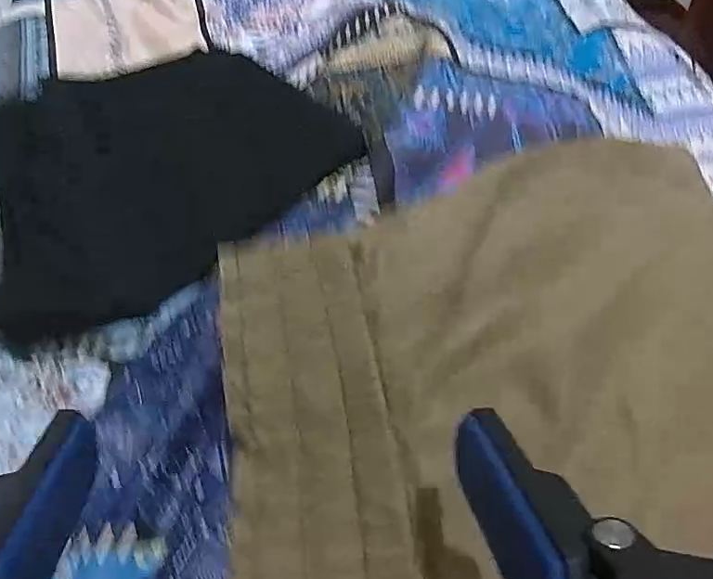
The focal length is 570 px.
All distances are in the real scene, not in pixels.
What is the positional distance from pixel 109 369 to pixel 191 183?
0.464ft

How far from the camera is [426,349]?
0.196m

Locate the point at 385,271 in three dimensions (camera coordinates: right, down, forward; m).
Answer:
(0.011, -0.007, 0.220)

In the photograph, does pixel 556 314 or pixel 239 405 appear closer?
pixel 239 405

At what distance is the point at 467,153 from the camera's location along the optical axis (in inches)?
12.62

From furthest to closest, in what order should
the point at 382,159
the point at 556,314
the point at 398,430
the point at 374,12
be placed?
the point at 374,12 > the point at 382,159 > the point at 556,314 > the point at 398,430

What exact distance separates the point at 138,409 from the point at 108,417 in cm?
1.9

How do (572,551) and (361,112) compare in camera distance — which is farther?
(361,112)

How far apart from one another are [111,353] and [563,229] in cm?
25.2

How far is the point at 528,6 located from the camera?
558 millimetres

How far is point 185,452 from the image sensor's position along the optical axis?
0.745 feet

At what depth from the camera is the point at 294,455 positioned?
0.169 meters

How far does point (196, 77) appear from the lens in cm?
45.0

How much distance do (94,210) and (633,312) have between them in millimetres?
327

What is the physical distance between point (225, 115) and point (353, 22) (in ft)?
0.481

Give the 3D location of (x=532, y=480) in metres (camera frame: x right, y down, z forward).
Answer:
(0.030, 0.032, 0.089)

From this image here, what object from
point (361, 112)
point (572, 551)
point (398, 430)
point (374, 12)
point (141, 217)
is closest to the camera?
point (572, 551)

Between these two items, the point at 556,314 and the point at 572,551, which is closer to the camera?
the point at 572,551

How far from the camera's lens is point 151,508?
214 millimetres

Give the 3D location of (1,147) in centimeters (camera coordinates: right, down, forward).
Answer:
(-27.3, -11.0, 37.1)

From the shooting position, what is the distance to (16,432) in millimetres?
235

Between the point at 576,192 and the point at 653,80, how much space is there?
0.373 metres

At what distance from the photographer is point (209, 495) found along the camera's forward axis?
0.637 ft
